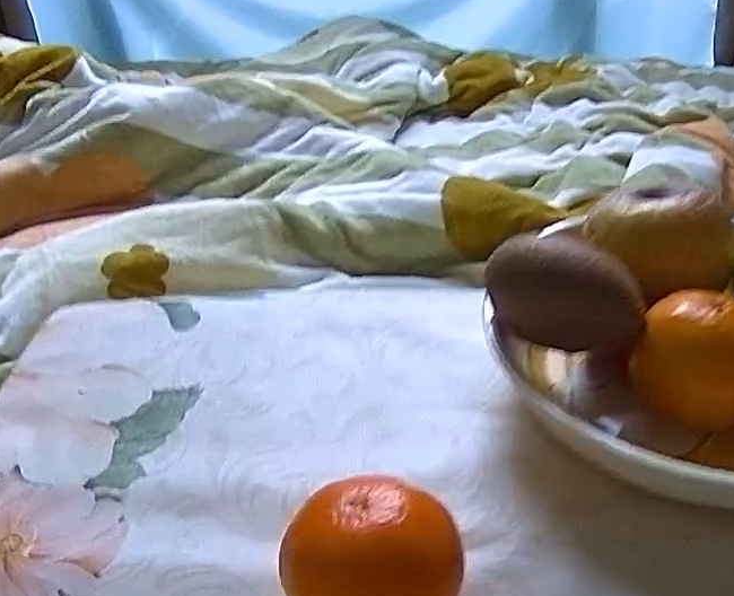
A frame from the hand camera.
- the loose orange seen at (373, 562) depth value: 22.9 cm
- the spot at pixel (67, 457) depth value: 33.2 cm
- the spot at pixel (224, 148) depth value: 94.6 cm
- the spot at pixel (731, 114) depth value: 108.3 cm
- the spot at pixel (665, 297) depth value: 33.8 cm
